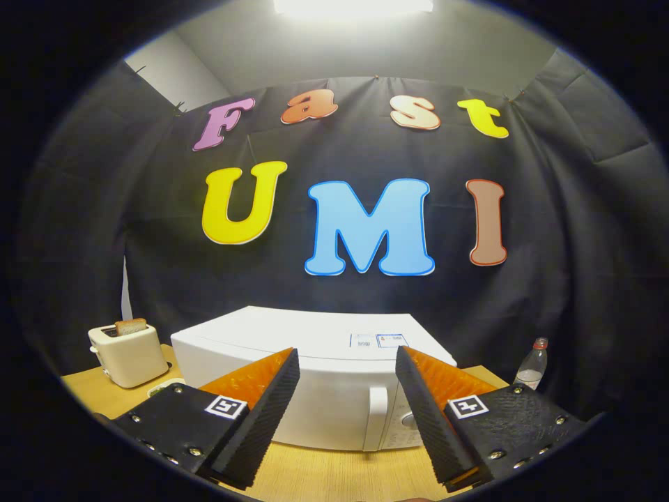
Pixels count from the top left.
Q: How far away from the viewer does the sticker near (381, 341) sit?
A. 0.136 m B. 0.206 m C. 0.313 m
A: C.
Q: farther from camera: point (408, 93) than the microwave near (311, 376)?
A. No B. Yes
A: B.
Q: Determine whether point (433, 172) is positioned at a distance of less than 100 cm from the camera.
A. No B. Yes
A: B.
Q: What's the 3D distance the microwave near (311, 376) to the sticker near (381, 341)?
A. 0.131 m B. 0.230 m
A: A.
